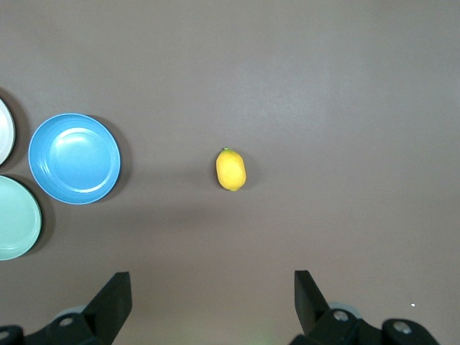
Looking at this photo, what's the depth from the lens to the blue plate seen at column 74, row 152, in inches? It's about 24.1 in away.
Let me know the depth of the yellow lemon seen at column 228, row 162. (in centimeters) Somewhere near 56.8 cm.
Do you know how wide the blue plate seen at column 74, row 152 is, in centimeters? Approximately 19.6 cm.
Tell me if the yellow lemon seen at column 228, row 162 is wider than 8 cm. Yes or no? No
